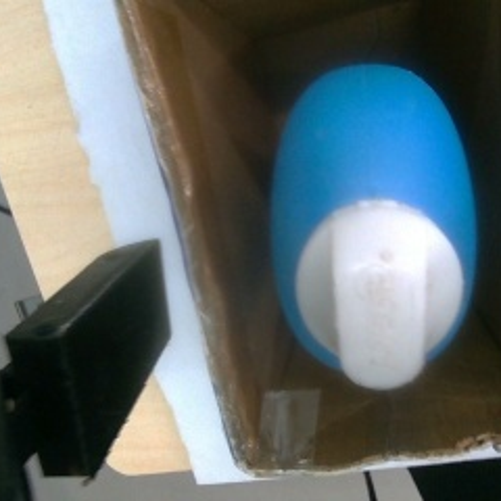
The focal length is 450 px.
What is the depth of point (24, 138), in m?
0.312
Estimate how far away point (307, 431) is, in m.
0.145
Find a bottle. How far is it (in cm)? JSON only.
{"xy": [374, 232], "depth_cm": 8.4}
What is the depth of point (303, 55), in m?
0.257
